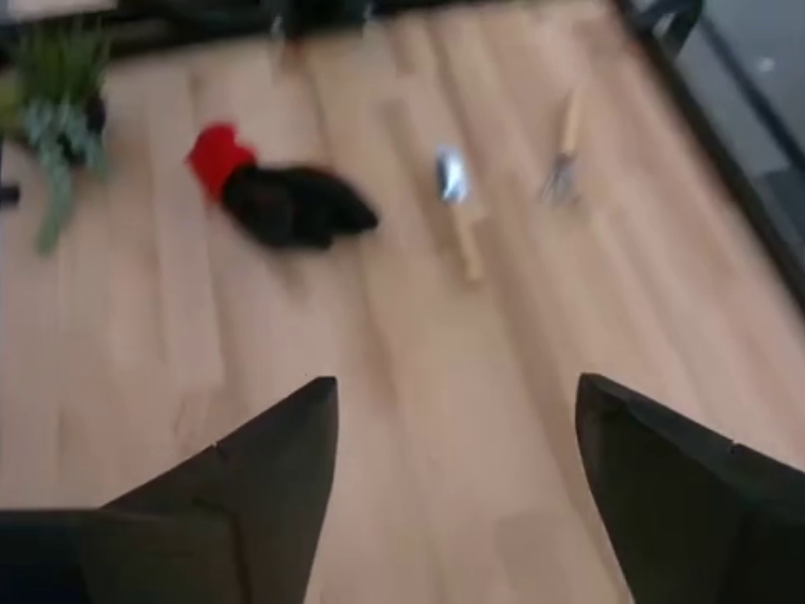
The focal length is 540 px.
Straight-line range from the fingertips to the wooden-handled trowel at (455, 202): 44.3 cm.
